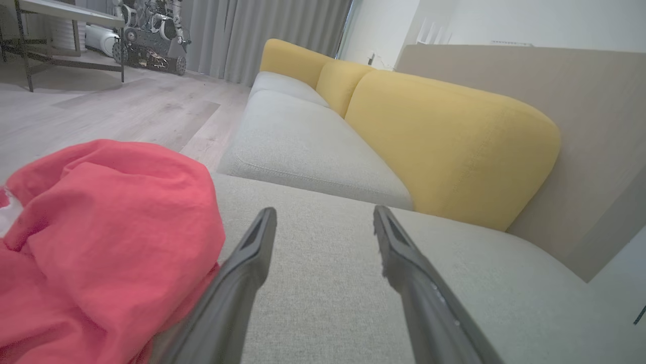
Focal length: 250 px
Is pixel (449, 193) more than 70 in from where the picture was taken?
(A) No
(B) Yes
A
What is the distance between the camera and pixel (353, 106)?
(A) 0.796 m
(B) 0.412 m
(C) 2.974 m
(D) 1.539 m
D
